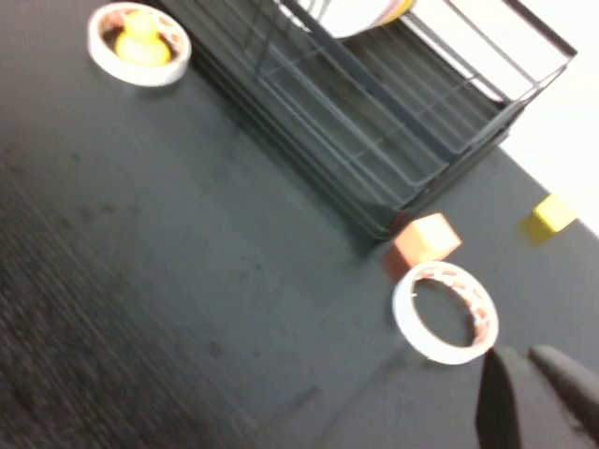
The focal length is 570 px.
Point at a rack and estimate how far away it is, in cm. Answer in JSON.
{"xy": [379, 121], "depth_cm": 62.7}
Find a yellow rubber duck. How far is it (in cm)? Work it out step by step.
Location: (140, 46)
Endpoints: (138, 64), (153, 19)
Span in the image = √((153 - 138)² + (64 - 19)²) = 47 px
Physical span ≈ 4.5 cm
Distance from the camera = focal length · physical span / span in the image = 570 · 4.5 / 47 = 54.6 cm
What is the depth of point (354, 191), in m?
0.543
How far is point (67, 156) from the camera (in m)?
0.469
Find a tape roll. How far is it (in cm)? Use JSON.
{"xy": [445, 273], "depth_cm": 53.5}
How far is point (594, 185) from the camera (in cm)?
67.4
